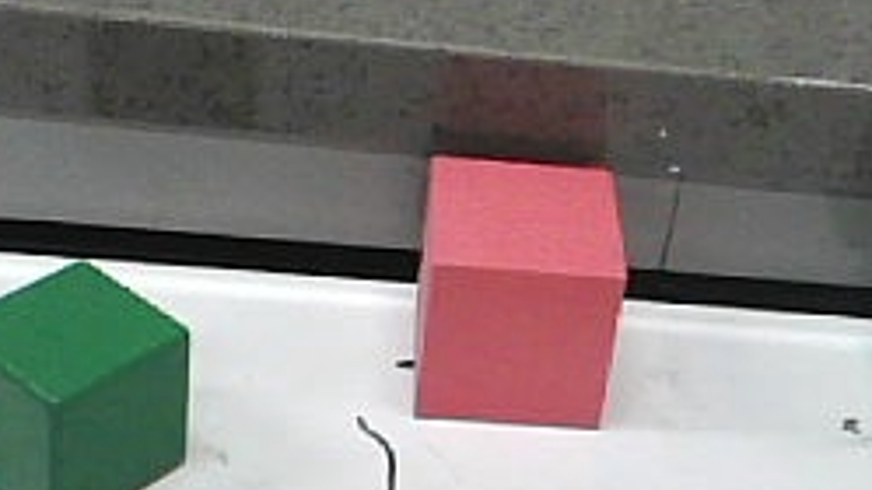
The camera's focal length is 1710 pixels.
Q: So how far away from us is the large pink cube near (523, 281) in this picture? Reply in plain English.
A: The estimated depth of the large pink cube near (523, 281) from the camera is 20.2 inches.
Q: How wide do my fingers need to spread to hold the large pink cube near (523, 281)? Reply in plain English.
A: The breadth of the large pink cube near (523, 281) is about 2.4 inches.
